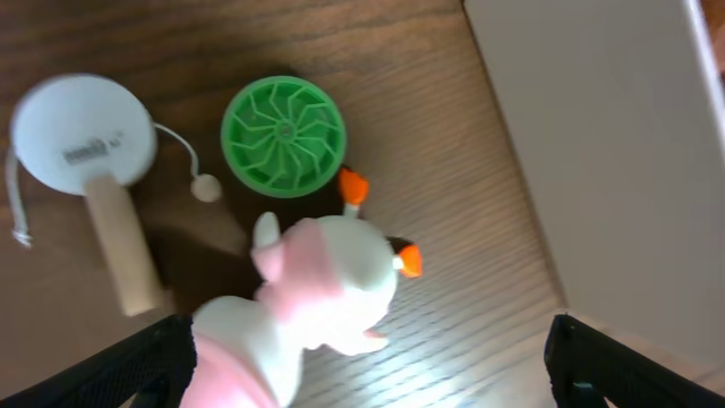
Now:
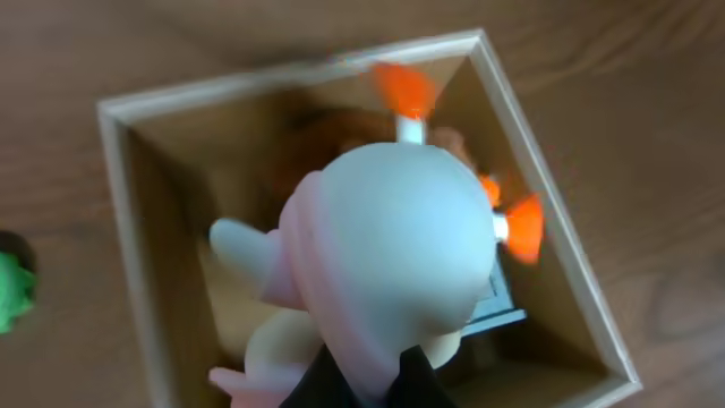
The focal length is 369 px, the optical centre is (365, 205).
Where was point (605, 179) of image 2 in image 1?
out of view
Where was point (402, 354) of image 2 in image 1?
on the gripper
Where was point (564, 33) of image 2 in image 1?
out of view
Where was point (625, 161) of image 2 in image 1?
out of view
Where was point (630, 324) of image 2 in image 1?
out of view
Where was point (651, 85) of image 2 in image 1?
out of view
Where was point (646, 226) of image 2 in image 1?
out of view
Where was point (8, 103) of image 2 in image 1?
out of view
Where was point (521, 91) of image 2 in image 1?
out of view
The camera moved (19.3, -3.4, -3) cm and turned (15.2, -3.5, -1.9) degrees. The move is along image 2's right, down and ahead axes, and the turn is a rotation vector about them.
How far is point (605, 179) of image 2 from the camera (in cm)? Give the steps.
Match in image 1: out of view, so can't triangulate
Depth by eye ≈ 30.9 cm
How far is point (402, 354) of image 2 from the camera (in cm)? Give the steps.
Match in image 1: it moves with the camera, so can't triangulate
Depth by eye ≈ 7.4 cm
